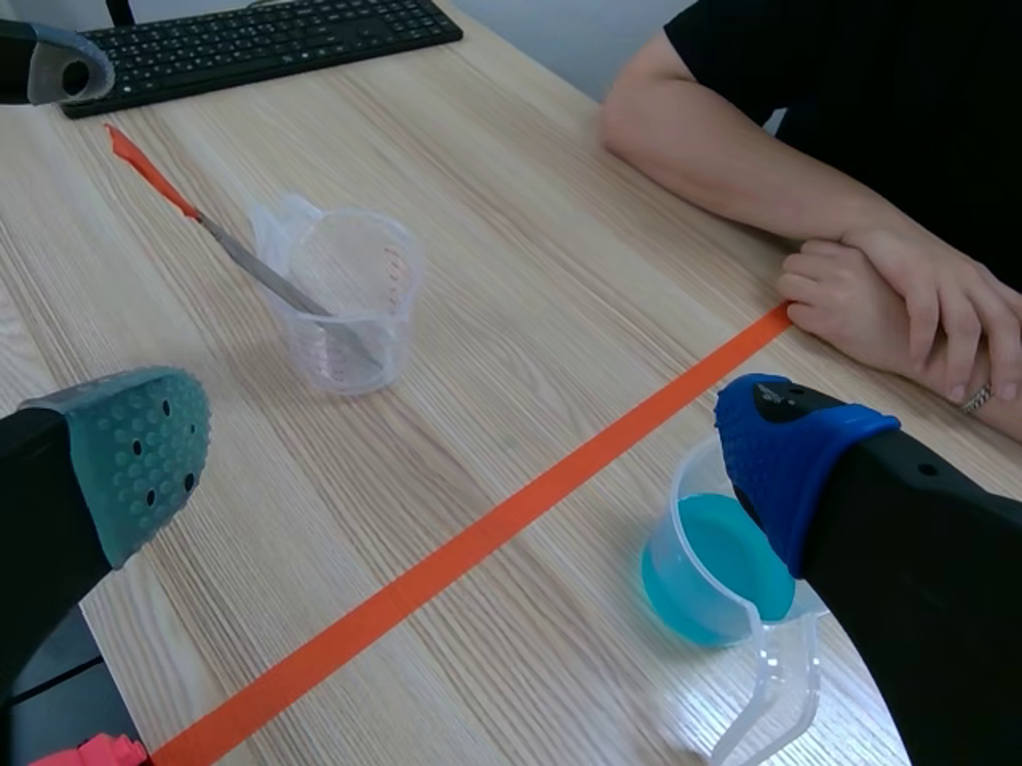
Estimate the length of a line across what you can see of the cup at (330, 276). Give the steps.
Real span ≈ 10.6 cm
Edges: (310, 379), (344, 209)
Apparent span = sqrt((344 - 310)^2 + (379 - 209)^2) = 173 px
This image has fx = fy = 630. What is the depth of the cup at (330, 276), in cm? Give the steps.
Depth = focal length * real span / apparent span = 630 * 10.6 / 173 = 38.6 cm
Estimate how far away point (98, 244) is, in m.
0.452
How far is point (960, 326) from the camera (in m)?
0.431
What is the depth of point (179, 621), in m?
0.308
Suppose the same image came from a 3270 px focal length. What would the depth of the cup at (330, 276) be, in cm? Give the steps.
Depth = focal length * real span / apparent span = 3270 * 10.6 / 173 = 200.4 cm
